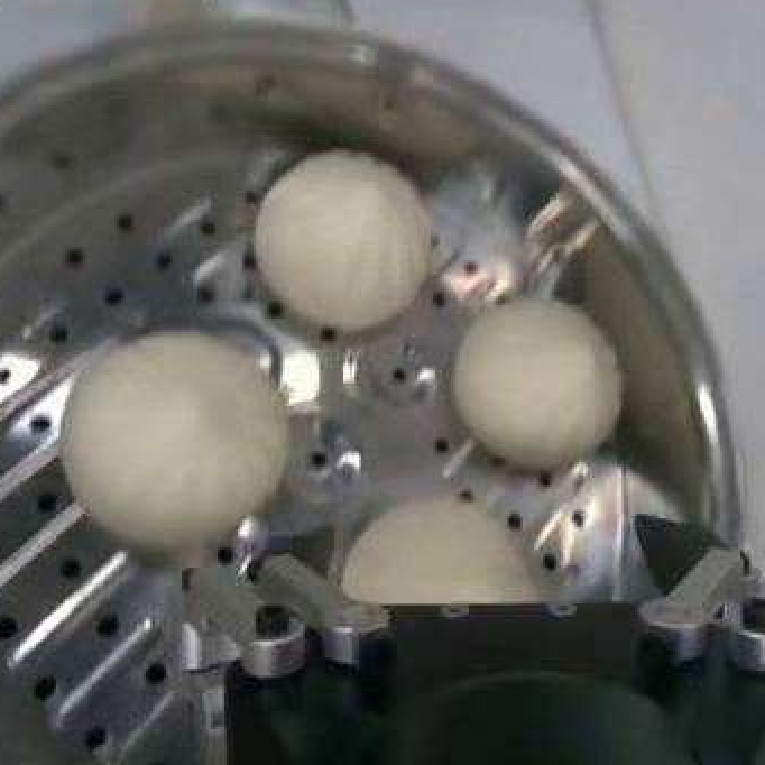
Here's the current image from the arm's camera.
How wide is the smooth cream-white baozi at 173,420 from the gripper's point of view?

7.1 centimetres

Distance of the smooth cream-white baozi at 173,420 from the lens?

23.4 centimetres

